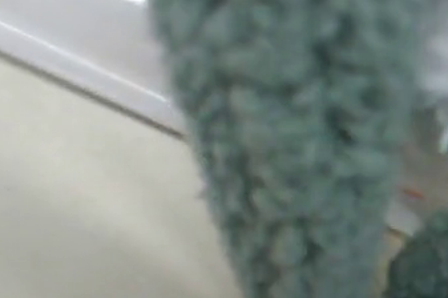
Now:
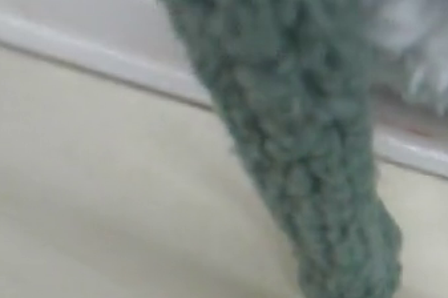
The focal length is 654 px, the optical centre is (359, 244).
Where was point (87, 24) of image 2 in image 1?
[34, 7]
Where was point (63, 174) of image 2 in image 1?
out of view
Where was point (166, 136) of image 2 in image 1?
[112, 154]
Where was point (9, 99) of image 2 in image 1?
out of view
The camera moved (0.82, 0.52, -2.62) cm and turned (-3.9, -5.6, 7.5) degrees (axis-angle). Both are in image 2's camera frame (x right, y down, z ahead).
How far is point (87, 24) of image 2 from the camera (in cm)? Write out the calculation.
Match in image 1: (34, 7)
Lens distortion: small
Corrected for the turn = (34, 7) rotated by (3.9, 5.6, -7.5) degrees = (73, 7)
Parallax in y = 7 - 24 = -17 px
Pixels from centre = 7 - 244 = -237 px
Depth = (focal length * move down - pixels from centre * move ahead) / parallax = (654 * 0.52 - (-237) * (-2.62)) / (-17) = (340.08 - 620.94) / (-17) = -280.86 / (-17) = 16.5 cm
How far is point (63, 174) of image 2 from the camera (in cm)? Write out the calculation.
Match in image 1: out of view, so can't triangulate
Estimated depth: about 16.9 cm
